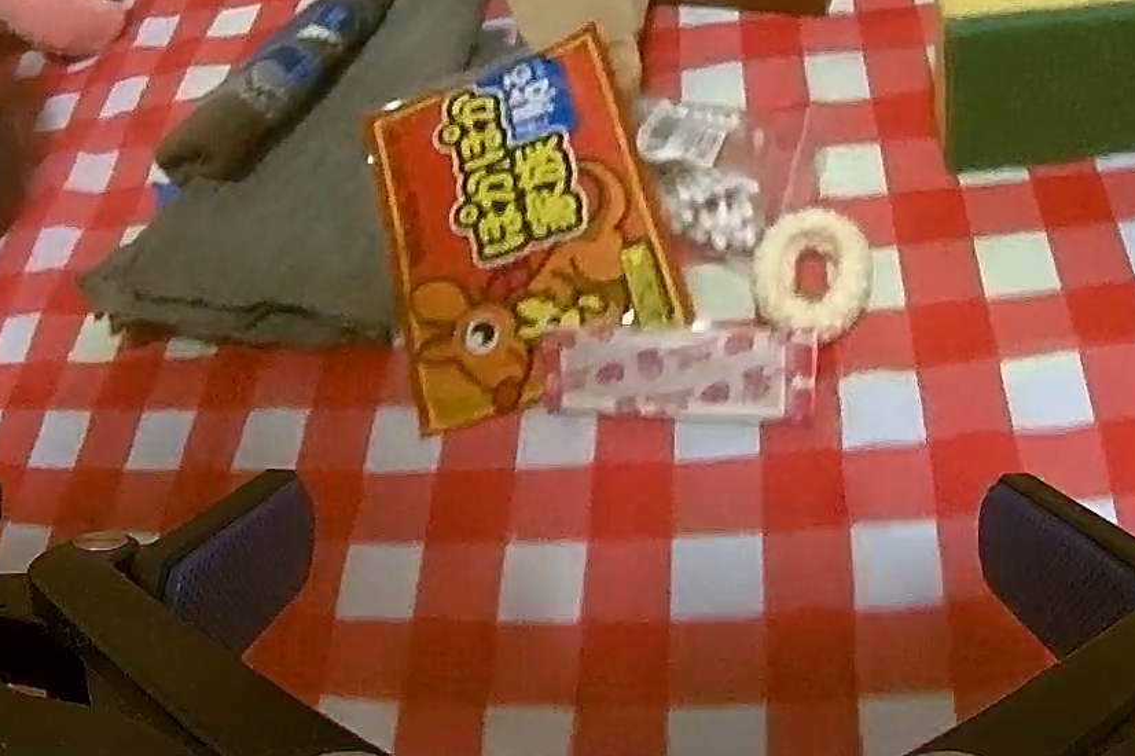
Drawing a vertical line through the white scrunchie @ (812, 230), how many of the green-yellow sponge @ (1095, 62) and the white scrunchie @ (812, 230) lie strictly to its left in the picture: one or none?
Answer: none
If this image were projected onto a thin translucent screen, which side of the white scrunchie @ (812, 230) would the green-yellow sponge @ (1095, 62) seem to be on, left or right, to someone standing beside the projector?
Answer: right
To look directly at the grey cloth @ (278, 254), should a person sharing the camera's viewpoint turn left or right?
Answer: left
